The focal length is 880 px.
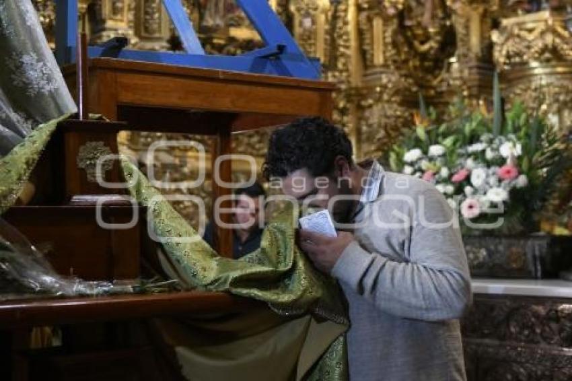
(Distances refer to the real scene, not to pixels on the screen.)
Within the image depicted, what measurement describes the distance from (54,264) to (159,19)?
3563mm

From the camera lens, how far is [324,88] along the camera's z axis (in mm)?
2100

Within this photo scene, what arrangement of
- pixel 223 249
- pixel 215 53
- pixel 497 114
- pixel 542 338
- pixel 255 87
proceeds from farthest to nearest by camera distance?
pixel 215 53 → pixel 497 114 → pixel 542 338 → pixel 223 249 → pixel 255 87

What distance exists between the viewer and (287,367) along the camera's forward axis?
65.1 inches

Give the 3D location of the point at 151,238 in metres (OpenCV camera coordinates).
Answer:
(-0.23, 0.08, 1.53)

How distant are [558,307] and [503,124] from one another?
1048mm

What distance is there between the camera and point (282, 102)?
2014 mm

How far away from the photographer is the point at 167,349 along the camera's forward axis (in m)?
1.48

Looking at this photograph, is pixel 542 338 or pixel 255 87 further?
pixel 542 338

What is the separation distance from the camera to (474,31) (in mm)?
6023

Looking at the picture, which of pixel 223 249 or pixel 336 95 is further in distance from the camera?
pixel 336 95

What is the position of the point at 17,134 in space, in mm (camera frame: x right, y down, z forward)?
(-470, -97, 1546)

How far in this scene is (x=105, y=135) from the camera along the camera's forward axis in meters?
1.50

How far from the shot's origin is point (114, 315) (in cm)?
122

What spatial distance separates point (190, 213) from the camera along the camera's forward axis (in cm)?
461

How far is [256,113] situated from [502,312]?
5.67 ft

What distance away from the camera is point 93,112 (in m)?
1.72

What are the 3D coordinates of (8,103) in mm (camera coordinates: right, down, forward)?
(-495, -155, 1576)

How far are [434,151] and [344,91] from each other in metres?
1.96

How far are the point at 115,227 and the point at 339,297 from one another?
1.56 feet

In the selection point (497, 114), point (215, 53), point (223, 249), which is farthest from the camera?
point (215, 53)

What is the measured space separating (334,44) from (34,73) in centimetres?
424

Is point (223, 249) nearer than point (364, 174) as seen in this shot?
No
